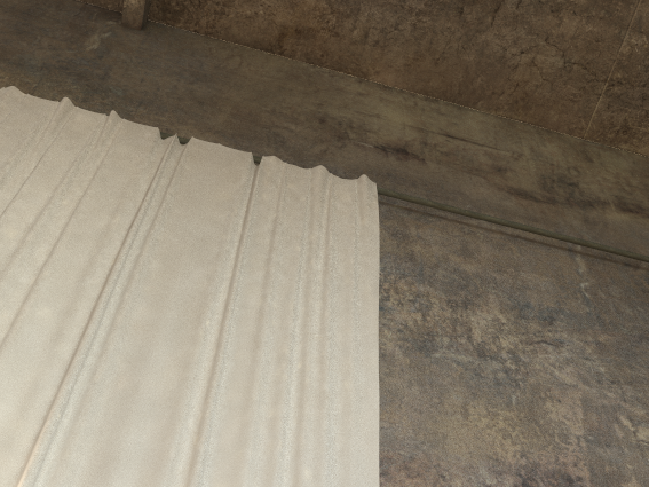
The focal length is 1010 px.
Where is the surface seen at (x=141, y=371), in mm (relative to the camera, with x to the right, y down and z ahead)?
(-949, 669, 5276)

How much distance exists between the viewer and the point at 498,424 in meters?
5.92

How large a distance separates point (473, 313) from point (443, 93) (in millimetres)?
4260

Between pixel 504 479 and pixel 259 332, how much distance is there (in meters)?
1.63

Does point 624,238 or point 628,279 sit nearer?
point 628,279

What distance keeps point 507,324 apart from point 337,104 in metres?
3.62

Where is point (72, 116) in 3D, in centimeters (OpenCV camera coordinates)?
(-185, -92, 773)

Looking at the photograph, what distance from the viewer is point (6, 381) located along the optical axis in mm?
4970

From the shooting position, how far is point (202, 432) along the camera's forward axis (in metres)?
4.93

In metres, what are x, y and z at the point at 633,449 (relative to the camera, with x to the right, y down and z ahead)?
(1.91, 1.27, 6.02)

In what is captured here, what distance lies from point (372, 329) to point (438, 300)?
3.17ft

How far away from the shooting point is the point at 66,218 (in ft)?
21.4

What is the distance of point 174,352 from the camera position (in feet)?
18.1

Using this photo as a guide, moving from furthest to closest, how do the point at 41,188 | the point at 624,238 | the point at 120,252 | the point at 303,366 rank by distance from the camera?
the point at 624,238 → the point at 41,188 → the point at 120,252 → the point at 303,366

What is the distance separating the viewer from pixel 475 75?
418 inches

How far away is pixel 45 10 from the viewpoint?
32.8ft

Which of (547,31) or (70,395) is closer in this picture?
(70,395)

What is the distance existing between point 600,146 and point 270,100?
147 inches

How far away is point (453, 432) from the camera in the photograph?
5.74 m

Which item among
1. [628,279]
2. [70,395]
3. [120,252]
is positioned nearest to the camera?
[70,395]

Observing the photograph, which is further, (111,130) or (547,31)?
(547,31)

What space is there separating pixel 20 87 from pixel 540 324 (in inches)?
178

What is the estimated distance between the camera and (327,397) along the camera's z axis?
5.44m
